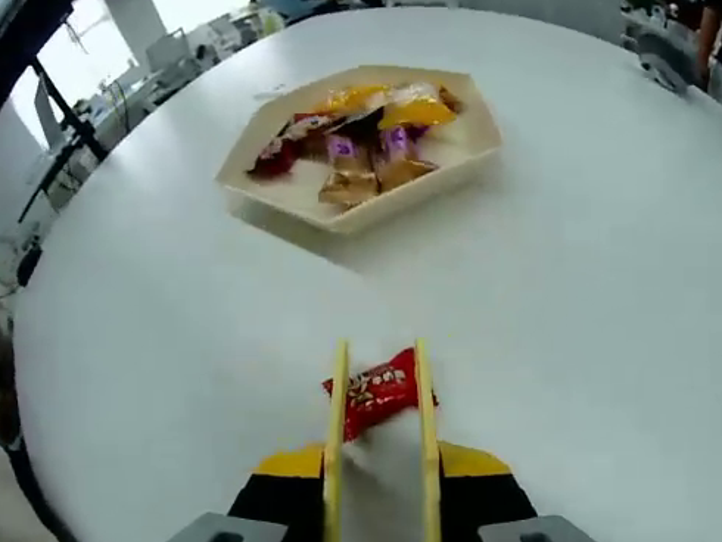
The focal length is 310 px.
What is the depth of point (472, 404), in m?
0.13
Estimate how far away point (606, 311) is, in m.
0.13
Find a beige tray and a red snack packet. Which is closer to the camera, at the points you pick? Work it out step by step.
Beige tray: pixel (460, 146), depth ≈ 19.9 cm
Red snack packet: pixel (382, 392), depth ≈ 13.2 cm
Comparison: 13.2 < 19.9
Closer to the camera: red snack packet
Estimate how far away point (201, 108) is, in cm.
37.7
